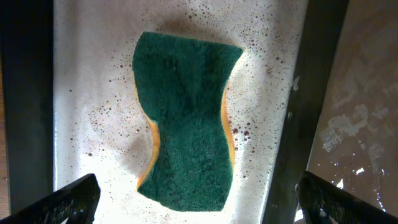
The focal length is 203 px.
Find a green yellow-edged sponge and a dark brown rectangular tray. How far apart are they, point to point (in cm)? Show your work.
Green yellow-edged sponge: at (186, 121), depth ≈ 12.6 cm
Dark brown rectangular tray: at (360, 124), depth ≈ 16.4 cm
Difference across the image ≈ 14.1 cm
Depth difference = 16.4 − 12.6 = 3.8 cm
Total distance = √(difference across the image² + depth difference²) = √(14.1² + 3.8²) = 14.6 cm
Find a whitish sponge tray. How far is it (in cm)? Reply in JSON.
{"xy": [93, 93], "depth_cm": 15.1}
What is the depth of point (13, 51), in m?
0.13
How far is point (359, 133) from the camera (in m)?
0.17
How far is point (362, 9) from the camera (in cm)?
14.8
